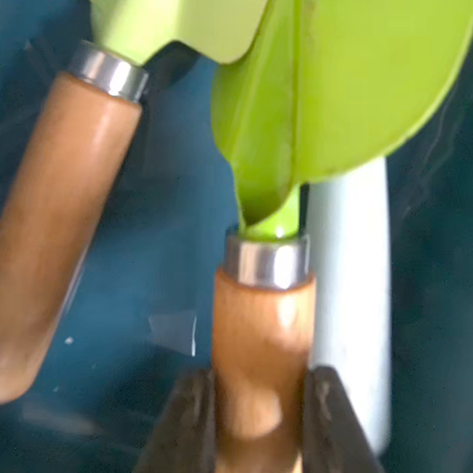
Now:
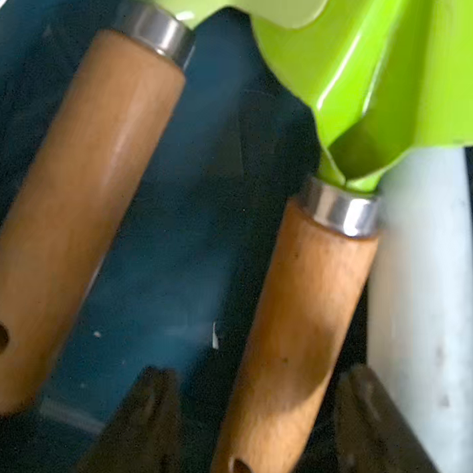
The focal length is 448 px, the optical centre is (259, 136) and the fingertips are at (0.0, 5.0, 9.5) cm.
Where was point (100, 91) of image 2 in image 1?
[56, 131]
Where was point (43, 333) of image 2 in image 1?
[24, 340]
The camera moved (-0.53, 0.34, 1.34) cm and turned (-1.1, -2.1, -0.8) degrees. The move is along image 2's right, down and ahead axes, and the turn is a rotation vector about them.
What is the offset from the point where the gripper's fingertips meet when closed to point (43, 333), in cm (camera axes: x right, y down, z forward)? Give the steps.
In image 1: (24, 340)
Lens distortion: small, but non-square pixels can throw off triangulation
Depth by eye ≈ 8.8 cm
Right of the camera ≈ -4.2 cm
Down from the camera ≈ 3.6 cm
From the fingertips = (right, down, depth) − fingertips = (-4.2, 3.6, 8.8) − (0.0, 5.0, 9.5) = (-4.2, -1.4, -0.7) cm
Between the fingers? maybe
